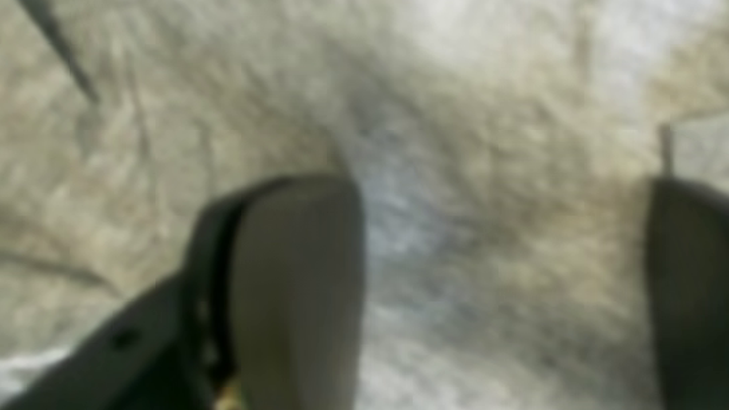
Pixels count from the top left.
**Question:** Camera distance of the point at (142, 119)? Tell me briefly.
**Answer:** 11.9 centimetres, roughly.

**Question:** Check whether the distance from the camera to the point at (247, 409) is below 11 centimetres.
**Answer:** yes

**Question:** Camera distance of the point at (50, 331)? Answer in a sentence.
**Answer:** It's about 12.1 centimetres away.

